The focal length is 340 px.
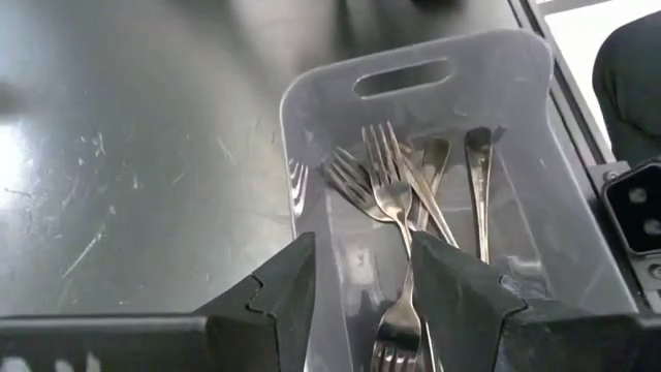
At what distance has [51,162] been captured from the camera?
28.4 centimetres

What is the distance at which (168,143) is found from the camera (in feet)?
0.89

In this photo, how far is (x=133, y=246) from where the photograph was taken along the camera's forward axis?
243mm

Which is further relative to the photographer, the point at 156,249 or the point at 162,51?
the point at 162,51

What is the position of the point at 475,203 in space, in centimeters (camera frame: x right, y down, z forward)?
(8.9, 0.8, 20.9)

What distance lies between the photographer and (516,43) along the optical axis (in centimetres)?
15.9

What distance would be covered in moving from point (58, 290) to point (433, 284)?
27.7 cm

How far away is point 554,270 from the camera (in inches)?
7.27

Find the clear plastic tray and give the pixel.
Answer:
(413, 83)

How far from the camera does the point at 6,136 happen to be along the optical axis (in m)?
0.30

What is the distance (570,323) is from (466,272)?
3.1 cm

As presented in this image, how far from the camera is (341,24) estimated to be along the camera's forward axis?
0.29 metres

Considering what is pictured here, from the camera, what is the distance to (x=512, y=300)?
0.205ft

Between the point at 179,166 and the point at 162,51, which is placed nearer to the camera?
the point at 179,166

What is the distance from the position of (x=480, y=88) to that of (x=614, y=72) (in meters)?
0.11

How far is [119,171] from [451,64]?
260 millimetres

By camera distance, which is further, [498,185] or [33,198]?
[33,198]

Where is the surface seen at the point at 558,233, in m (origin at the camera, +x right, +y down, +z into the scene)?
(0.122, 0.024, 0.180)
